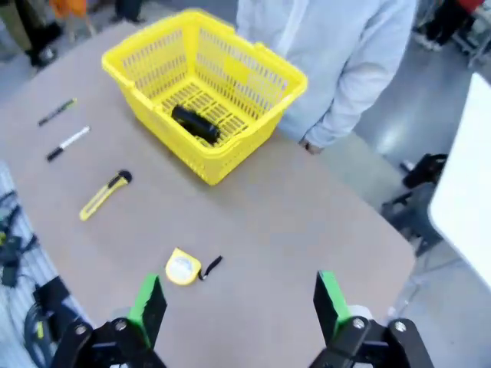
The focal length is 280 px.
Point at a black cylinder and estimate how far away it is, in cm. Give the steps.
Pixel: (194, 124)
Opposite edges: (172, 109), (218, 139)
Size in the image = sqrt((218 - 172)**2 + (139 - 109)**2) = 55 px
True size ~ 12.3 cm
Depth = focal length * true size / size in the image = 280 * 12.3 / 55 = 62.6 cm
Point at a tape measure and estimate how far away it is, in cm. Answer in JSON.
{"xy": [183, 268], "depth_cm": 48.3}
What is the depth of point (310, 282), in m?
0.519
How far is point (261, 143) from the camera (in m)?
0.621
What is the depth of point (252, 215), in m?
0.566
